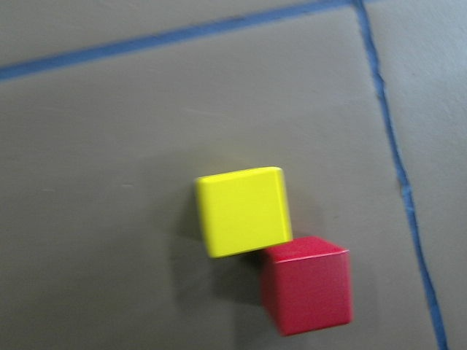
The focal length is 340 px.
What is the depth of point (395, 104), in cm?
28.1
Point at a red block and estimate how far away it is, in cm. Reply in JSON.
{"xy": [305, 273], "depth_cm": 21.2}
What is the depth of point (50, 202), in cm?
23.6
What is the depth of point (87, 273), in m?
0.24
